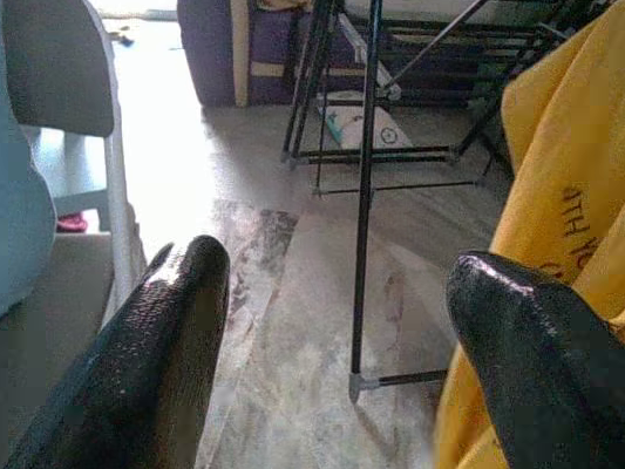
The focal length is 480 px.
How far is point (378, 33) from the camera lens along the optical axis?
65.5 centimetres

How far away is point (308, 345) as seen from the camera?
3.128 feet

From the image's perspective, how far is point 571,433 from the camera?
61 millimetres

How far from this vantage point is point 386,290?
3.538 ft

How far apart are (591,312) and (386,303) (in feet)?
3.272

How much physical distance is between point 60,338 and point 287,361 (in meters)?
0.506

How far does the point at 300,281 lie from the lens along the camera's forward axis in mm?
1079

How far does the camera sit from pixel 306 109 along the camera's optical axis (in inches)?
46.93

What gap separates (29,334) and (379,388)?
2.009ft

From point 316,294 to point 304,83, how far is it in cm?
50.4

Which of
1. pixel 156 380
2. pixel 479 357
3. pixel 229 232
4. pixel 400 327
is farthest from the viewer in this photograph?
pixel 229 232

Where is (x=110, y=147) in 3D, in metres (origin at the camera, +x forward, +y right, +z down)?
(0.491, -0.207, -0.090)

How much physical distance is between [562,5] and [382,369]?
871 mm

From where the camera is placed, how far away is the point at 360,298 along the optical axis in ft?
2.616

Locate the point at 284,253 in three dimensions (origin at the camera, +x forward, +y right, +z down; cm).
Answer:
(114.4, -6.6, 4.6)

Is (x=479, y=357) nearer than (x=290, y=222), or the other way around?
(x=479, y=357)

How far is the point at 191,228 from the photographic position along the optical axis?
1.190 m

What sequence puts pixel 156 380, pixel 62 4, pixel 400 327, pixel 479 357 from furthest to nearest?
pixel 400 327, pixel 62 4, pixel 479 357, pixel 156 380

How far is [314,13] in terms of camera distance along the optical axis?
3.112 feet

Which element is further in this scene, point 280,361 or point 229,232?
point 229,232

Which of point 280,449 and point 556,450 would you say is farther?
point 280,449

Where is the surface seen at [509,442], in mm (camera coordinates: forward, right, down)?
(77, 32, 34)
